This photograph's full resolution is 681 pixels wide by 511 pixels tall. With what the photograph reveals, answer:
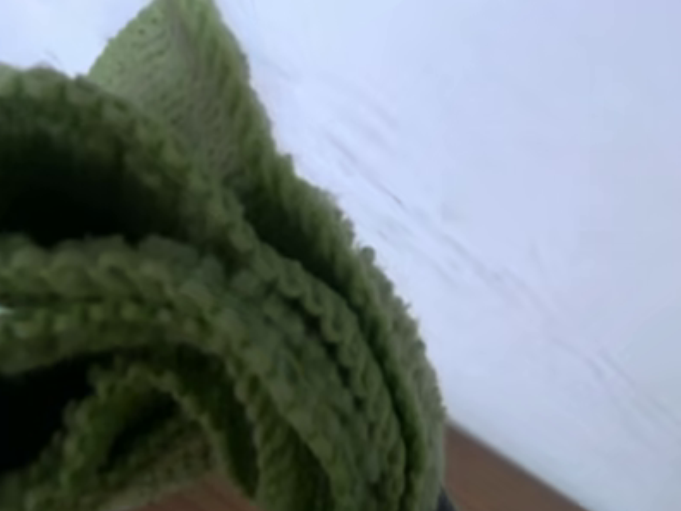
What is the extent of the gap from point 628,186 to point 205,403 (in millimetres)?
316

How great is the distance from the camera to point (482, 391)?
49.6 cm

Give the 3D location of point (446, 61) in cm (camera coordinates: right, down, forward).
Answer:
(5.6, -10.3, 29.7)

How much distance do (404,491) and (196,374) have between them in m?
0.031

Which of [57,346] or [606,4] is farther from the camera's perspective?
[606,4]

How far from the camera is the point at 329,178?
1.213 feet

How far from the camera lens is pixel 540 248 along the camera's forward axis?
1.205 ft

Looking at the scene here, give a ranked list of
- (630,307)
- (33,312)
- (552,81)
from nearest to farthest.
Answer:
(33,312) → (552,81) → (630,307)

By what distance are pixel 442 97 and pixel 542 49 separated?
0.189 ft

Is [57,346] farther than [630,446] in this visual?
No

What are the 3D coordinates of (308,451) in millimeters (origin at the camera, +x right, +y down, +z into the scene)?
(-4, 26, 72)

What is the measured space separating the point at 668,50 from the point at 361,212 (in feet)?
0.654

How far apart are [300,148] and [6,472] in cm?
30.4

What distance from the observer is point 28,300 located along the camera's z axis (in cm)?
6.5

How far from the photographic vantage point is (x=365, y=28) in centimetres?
29.6

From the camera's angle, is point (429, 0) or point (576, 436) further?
point (576, 436)

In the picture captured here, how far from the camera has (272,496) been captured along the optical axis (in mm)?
76

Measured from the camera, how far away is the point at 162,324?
6.8cm

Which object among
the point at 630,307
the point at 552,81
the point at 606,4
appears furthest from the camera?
the point at 630,307

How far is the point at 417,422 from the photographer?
0.250 ft

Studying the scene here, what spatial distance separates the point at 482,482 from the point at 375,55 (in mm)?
405

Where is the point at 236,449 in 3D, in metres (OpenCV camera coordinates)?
(-0.014, 0.027, 0.078)

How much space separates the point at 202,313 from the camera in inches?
2.63
